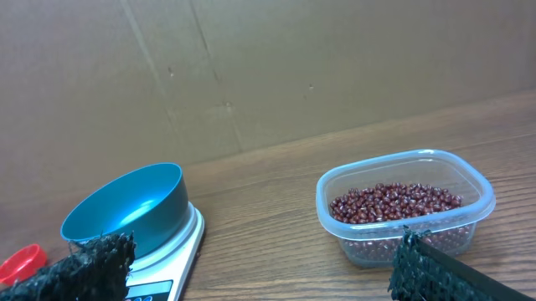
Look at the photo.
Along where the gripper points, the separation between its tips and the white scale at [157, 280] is 0.160 metres.
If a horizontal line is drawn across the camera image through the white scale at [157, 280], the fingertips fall above it.
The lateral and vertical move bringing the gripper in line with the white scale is 0.133 metres left and 0.211 metres down.
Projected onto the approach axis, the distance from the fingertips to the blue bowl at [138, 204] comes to 0.299 metres.
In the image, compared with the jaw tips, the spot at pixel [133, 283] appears lower.
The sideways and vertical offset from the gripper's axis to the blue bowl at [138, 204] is 0.214 metres left and 0.200 metres down.
